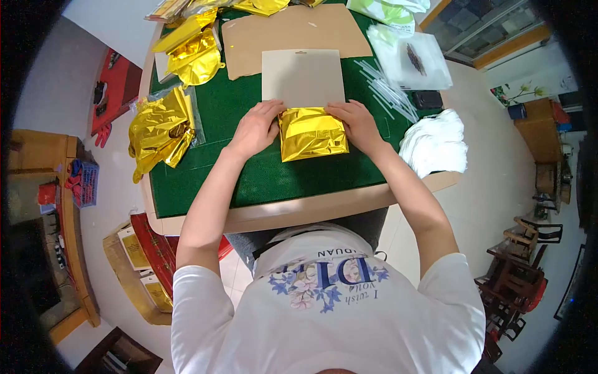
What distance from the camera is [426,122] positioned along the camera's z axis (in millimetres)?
395

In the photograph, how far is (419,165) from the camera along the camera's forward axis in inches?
14.80

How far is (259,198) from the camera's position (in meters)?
0.416

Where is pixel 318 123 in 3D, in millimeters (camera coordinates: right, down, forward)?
(36, -125, 374)

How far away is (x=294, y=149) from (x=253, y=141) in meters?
0.083

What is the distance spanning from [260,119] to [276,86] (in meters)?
0.131

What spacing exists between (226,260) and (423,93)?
162.8cm

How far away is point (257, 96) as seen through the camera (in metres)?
0.403

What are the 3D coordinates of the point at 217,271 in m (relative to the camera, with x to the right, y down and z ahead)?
(-0.149, 0.154, 0.292)

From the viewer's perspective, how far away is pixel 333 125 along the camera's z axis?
0.366 metres

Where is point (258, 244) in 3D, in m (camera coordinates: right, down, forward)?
(-0.122, 0.172, 0.528)

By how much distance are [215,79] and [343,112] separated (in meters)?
0.321

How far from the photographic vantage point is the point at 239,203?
0.415 m

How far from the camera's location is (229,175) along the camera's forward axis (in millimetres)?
322

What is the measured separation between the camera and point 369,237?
0.543 m

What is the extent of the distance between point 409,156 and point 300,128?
26.1 cm

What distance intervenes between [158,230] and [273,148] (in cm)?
38.3

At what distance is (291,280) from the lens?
24.9 centimetres
